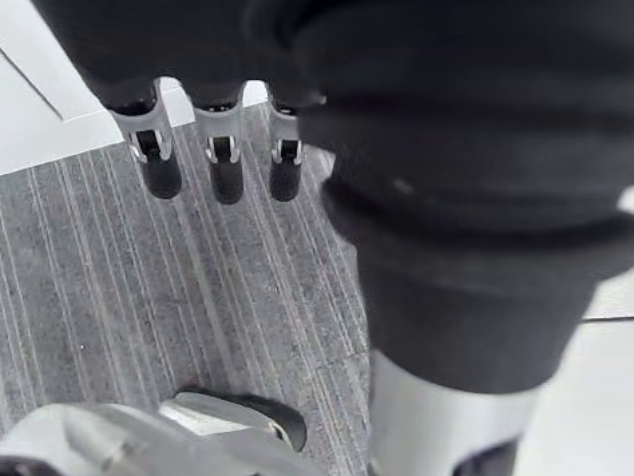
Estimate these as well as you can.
[INFO] the floor at 19,288 depth (from camera) (centimetres): 53.3
[INFO] 3D distance between the floor at 19,288 and pixel 126,187 (centimetres): 19.3
[INFO] pixel 126,187 depth beyond pixel 54,122 (centimetres): 8.6
[INFO] lens-to-pixel 52,372 distance (centimetres): 52.7
[INFO] spatial distance pixel 130,290 to pixel 167,253 (centimetres): 7.0
[INFO] range to pixel 130,290 (centimetres): 54.9
